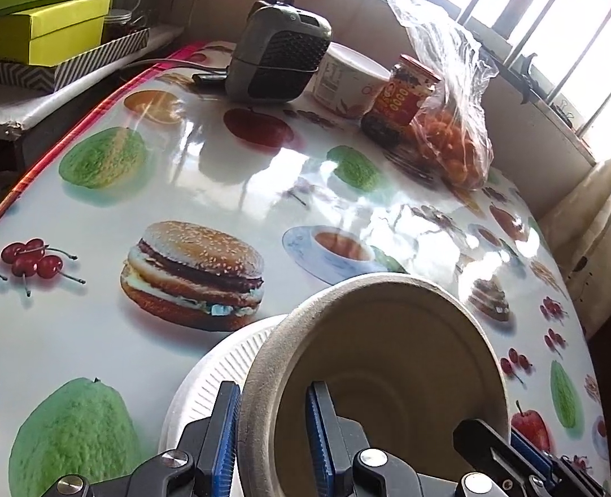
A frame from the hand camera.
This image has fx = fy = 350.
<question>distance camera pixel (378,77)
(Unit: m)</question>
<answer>0.450 meters</answer>
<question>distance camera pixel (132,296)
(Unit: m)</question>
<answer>0.192 meters</answer>
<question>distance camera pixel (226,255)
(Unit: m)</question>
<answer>0.241 meters</answer>
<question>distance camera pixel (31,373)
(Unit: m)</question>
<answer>0.135 meters</answer>
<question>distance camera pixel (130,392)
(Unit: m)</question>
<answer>0.155 meters</answer>
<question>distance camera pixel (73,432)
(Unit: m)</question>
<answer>0.127 meters</answer>
